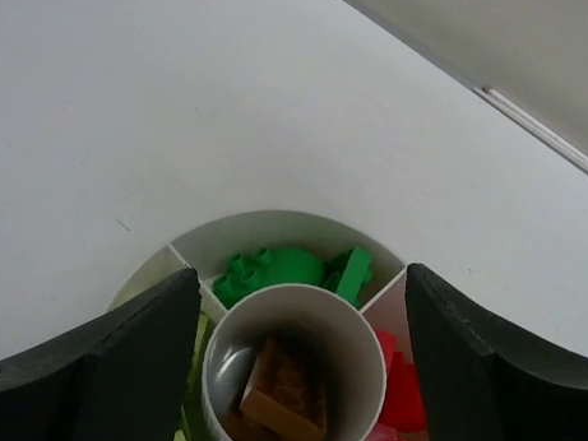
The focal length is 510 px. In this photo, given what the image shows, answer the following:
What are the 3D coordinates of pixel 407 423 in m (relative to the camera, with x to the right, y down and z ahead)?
(0.048, 0.086, 0.212)

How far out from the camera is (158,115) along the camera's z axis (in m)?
0.347

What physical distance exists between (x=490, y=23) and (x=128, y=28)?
28.2cm

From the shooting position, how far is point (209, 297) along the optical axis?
20.3 cm

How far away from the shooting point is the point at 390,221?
34.0cm

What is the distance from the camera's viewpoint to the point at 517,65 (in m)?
0.404

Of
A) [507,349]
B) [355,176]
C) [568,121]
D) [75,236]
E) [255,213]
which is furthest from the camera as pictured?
[568,121]

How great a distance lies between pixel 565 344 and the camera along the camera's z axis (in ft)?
1.048

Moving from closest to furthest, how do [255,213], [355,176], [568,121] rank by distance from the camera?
[255,213] → [355,176] → [568,121]

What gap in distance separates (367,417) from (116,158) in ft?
0.773

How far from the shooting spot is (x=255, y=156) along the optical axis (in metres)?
0.346

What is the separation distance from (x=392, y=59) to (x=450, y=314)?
34.9 centimetres

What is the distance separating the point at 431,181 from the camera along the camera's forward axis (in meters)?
0.360

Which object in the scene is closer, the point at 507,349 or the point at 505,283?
the point at 507,349

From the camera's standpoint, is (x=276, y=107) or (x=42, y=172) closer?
(x=42, y=172)

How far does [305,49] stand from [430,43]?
0.118 meters

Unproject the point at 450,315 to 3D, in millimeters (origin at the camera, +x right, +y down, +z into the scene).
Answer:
(32, 19, 100)

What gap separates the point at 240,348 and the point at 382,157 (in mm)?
209

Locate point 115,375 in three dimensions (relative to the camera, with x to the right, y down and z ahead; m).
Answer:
(-0.031, 0.027, 0.090)

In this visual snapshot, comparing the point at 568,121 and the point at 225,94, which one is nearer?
the point at 225,94

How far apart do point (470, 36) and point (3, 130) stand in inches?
14.03

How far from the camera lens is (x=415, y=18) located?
1.421ft

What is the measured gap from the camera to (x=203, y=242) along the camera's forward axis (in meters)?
0.222
